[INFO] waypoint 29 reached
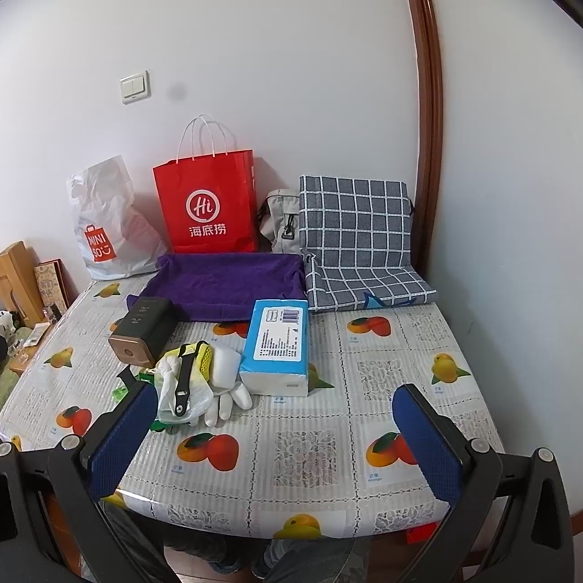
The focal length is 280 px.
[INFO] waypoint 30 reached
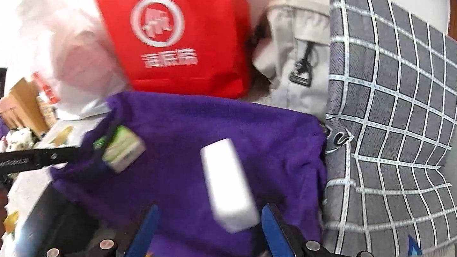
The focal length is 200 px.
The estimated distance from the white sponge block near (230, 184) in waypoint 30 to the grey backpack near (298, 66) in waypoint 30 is 191 mm.
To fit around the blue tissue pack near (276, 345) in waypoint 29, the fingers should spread 91 mm.
